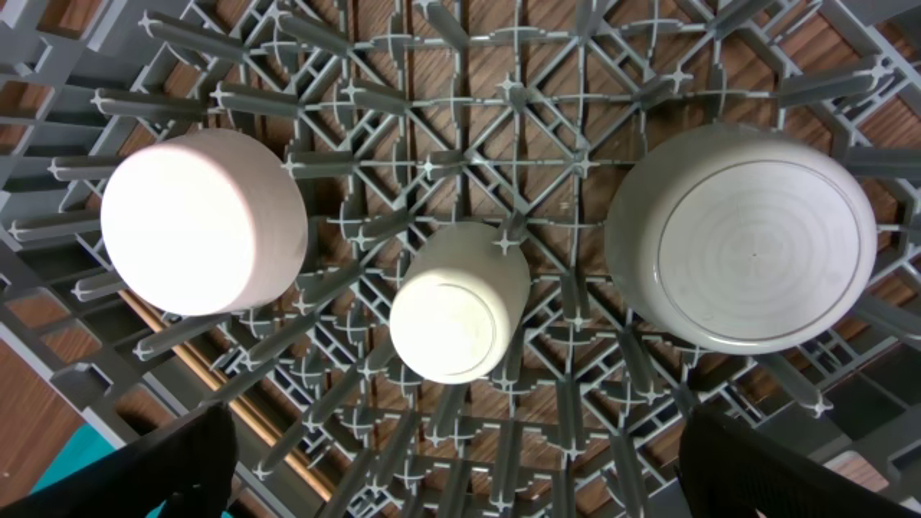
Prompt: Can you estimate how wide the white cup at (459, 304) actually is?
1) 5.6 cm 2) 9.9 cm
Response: 1

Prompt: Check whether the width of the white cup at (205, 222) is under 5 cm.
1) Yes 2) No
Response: 2

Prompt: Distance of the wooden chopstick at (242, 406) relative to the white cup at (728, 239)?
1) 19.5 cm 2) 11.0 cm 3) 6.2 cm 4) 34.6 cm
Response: 4

